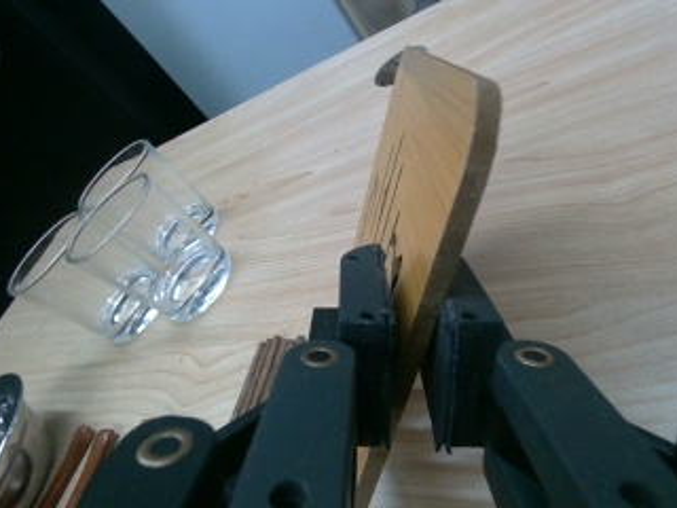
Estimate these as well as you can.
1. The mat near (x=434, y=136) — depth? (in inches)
Close to 3.4 inches.
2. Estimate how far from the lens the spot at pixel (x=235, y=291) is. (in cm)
Maybe 32.0 centimetres.
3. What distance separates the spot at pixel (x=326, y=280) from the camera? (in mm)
I'd say 271 millimetres.
